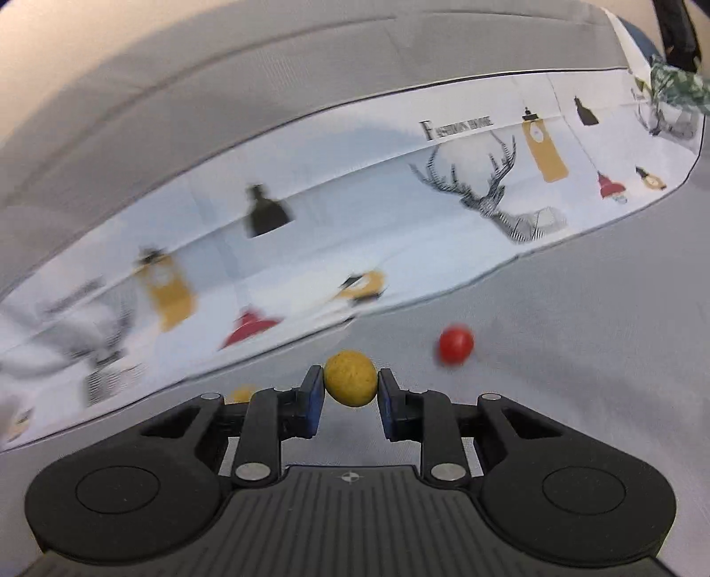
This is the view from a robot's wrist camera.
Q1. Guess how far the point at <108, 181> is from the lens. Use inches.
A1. ~13.1 in.

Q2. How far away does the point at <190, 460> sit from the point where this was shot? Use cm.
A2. ~5.7 cm.

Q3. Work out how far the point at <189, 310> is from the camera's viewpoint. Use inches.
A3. ~16.0 in.

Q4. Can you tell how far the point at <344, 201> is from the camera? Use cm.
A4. ~41.1 cm.

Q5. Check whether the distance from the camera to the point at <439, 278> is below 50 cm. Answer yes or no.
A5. Yes.

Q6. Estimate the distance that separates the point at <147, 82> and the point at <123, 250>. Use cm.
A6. ~23.1 cm.

